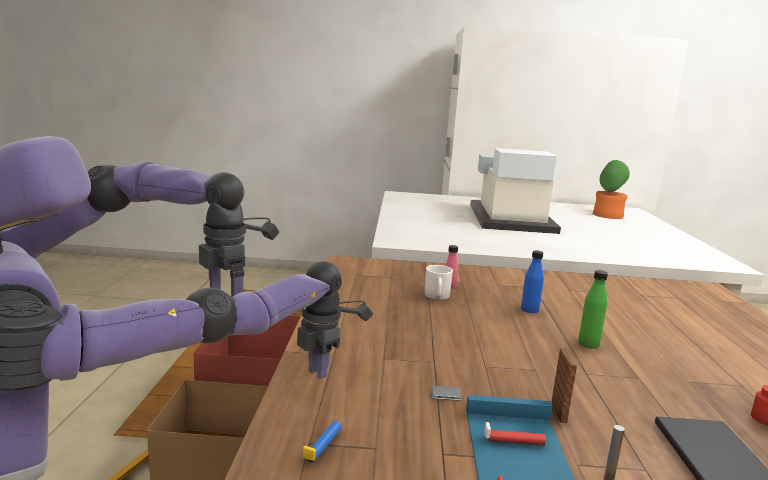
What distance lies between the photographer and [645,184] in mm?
3452

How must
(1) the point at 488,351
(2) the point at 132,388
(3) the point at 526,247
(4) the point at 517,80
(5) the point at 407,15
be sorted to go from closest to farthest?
1. (1) the point at 488,351
2. (3) the point at 526,247
3. (2) the point at 132,388
4. (4) the point at 517,80
5. (5) the point at 407,15

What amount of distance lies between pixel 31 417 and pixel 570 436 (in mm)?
973

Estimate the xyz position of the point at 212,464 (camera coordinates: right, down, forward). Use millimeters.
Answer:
(-605, 793, 1970)

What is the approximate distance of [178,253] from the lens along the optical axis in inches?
173.04

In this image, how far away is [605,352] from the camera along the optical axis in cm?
155.5

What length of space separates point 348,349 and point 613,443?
701 millimetres

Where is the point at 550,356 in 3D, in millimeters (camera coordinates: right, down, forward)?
(451, 315, 1511)

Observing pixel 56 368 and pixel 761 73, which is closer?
pixel 56 368

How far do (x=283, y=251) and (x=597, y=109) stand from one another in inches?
96.74

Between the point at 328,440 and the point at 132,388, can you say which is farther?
the point at 132,388

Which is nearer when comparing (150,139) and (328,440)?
(328,440)

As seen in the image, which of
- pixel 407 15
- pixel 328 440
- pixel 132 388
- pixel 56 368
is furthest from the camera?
pixel 407 15

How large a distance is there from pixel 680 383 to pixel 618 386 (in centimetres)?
17.4

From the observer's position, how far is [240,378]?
2274 mm

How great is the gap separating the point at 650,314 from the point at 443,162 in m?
2.448

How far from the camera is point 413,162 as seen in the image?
4125mm

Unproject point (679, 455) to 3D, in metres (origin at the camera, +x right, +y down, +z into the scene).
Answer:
(0.590, 0.430, 1.114)

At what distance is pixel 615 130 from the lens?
3373mm

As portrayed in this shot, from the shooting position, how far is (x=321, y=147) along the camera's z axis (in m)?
4.124

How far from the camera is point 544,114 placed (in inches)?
132.50

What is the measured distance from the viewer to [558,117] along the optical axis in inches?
132.54

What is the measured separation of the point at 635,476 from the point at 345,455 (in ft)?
1.799
